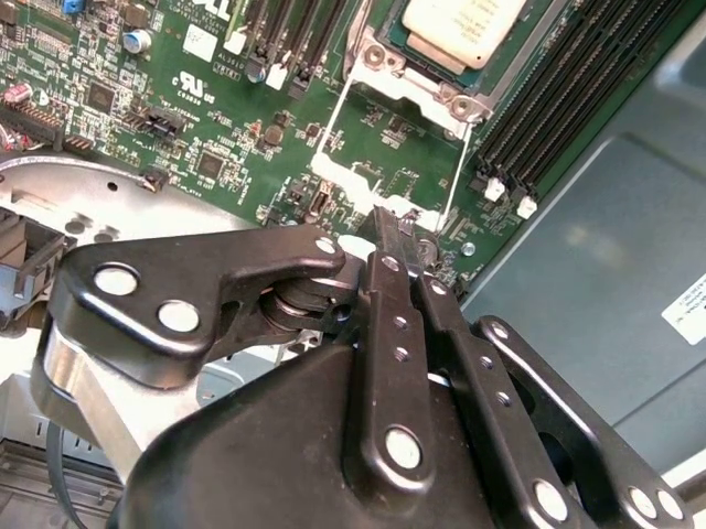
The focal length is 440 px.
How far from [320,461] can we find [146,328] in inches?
1.25

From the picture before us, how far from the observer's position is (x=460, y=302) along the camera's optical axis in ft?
0.874

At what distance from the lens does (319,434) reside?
0.211 feet

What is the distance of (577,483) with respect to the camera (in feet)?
0.293

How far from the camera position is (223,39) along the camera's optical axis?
0.194m

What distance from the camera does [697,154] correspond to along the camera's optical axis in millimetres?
160

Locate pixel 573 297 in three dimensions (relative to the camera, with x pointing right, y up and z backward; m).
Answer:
(0.096, -0.015, -0.188)

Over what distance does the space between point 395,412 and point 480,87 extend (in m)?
0.179

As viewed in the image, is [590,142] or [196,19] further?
[590,142]

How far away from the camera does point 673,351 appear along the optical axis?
0.138m

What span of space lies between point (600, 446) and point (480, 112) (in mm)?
162

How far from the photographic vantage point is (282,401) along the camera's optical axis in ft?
0.219

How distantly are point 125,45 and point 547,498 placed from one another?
0.221m

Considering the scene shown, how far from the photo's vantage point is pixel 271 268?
0.095m

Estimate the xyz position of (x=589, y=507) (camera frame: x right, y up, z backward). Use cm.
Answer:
(4.6, -4.7, -8.3)

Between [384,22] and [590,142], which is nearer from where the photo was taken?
[384,22]

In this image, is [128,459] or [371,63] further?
[371,63]
